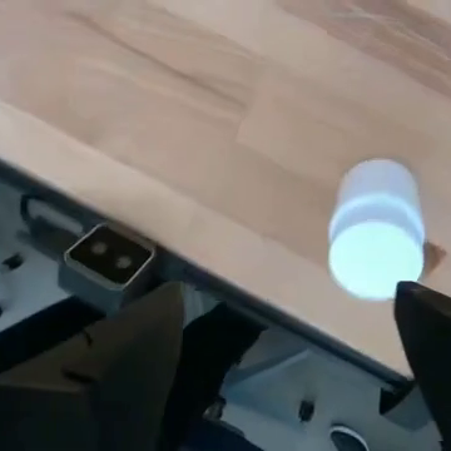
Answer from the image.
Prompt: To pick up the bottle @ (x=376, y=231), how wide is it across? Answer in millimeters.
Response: 37 mm.

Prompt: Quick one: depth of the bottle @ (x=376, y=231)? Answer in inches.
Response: 6 in.

